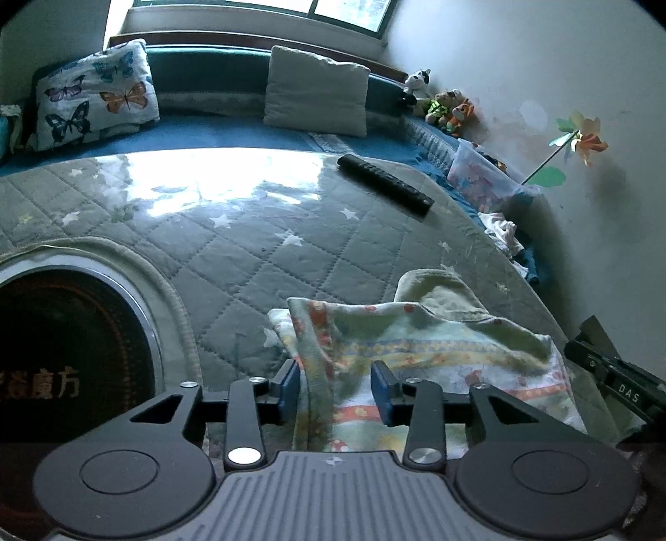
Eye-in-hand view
Does the small patterned garment at 421,337 lie farther from the camera than the grey star-quilted cover at 258,250?
no
Find the distance between pixel 347,244 and the camera. Answer in centimeters. Just the number.
33.5
Where along the depth axis is the black remote control at 385,183, counting from the camera? Answer in centimeters. Just the number.
45.6
300 centimetres — is pixel 528,228 closer than that to the camera?
yes
In this picture, how far from the camera is pixel 185,116? Answer in centimeters. Just the number.
126.2
Find the depth of pixel 236,231. Answer in centimeters. Just the number.
29.8
